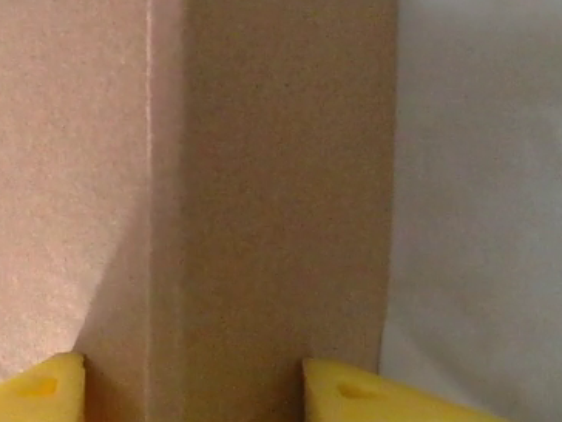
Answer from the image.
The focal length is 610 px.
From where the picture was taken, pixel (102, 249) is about 7.8 centimetres away.
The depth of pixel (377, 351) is 11.1 centimetres.
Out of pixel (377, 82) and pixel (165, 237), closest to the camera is pixel (165, 237).
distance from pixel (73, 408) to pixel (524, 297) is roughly 6.4 centimetres
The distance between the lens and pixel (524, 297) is 9.3 centimetres.
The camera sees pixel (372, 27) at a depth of 9.3 centimetres.
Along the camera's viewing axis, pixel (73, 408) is 7.5 centimetres out.
